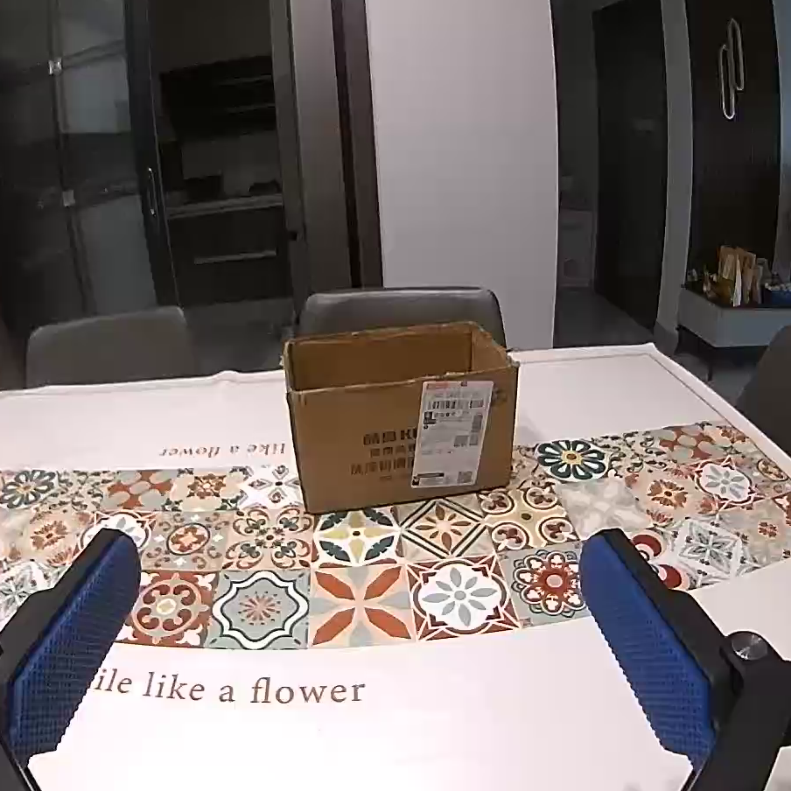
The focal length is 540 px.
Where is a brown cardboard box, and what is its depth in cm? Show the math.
Location: (353, 388)
Edge pixels: (292, 427), (515, 402)
Span in pixels = √((515 − 292)² + (427 − 402)²) = 224 px
Physical span ≈ 22.7 cm
Distance from the camera = focal length × physical span / span in pixels = 540 × 22.7 / 224 = 54.7 cm
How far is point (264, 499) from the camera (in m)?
0.602
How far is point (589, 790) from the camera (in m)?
0.260
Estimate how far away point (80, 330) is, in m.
0.947
